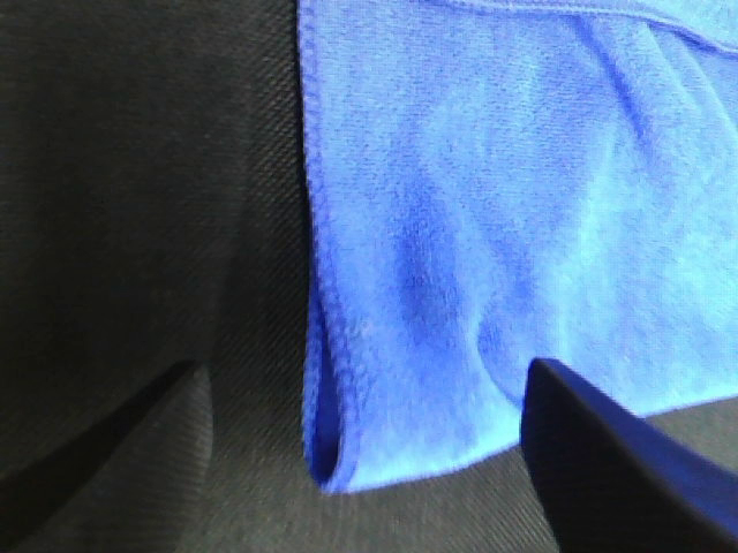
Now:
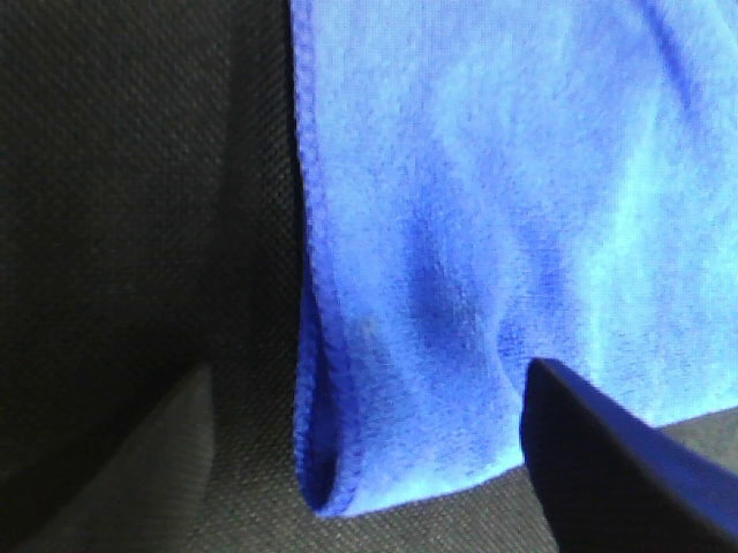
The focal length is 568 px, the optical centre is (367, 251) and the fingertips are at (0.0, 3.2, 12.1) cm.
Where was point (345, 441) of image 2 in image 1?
[346, 425]
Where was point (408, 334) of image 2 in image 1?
[400, 334]
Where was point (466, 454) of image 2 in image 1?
[451, 438]
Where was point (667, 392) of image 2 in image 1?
[631, 387]
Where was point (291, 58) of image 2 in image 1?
[300, 104]
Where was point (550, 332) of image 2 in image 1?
[523, 332]
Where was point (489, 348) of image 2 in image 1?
[469, 346]
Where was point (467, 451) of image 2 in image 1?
[452, 435]
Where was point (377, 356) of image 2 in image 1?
[373, 352]
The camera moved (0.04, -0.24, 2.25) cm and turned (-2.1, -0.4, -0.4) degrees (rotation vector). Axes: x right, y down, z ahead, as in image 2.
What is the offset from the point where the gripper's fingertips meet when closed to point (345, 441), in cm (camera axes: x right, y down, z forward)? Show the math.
Match in image 1: (346, 425)
Lens distortion: small
With the camera's turn undone = (346, 425) rotated by (2.1, 0.4, 0.4) degrees = (349, 402)
Disparity in y = 402 - 441 = -39 px
Pixels from centre = 402 - 251 = 151 px
Depth = (focal length · move down - pixels from centre · move ahead) / disparity = (568 · (-0.24) - 151 · 2.25) / (-39) = (-136.32 - 339.75) / (-39) = -476.07 / (-39) = 12.2 cm
Right of the camera = (x - centre x) · depth / focal length = (345 - 367) · 12.2 / 568 = -0.5 cm
Down from the camera = (y - centre y) · depth / focal length = (441 - 251) · 12.2 / 568 = 4.1 cm
From the fingertips = (right, down, depth) - fingertips = (-0.5, 4.1, 12.2) - (0.0, 3.2, 12.1) = (-0.5, 0.9, 0.1) cm
Would closing now pinch that exact spot? yes
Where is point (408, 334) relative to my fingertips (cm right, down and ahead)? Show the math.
Match in image 1: (400, 334)
Lens distortion: small
With the camera's turn undone = (400, 334) rotated by (2.1, 0.4, 0.4) degrees = (403, 313)
Disparity in y = 313 - 334 = -21 px
Pixels from centre = 313 - 251 = 62 px
Depth = (focal length · move down - pixels from centre · move ahead) / disparity = (568 · (-0.24) - 62 · 2.25) / (-21) = (-136.32 - 139.5) / (-21) = -275.82 / (-21) = 13.1 cm
Right of the camera = (x - centre x) · depth / focal length = (408 - 367) · 13.1 / 568 = 0.9 cm
Down from the camera = (y - centre y) · depth / focal length = (334 - 251) · 13.1 / 568 = 1.9 cm
From the fingertips = (right, down, depth) - fingertips = (0.9, 1.9, 13.1) - (0.0, 3.2, 12.1) = (0.9, -1.3, 1.0) cm
Would closing now pinch that exact spot? maybe
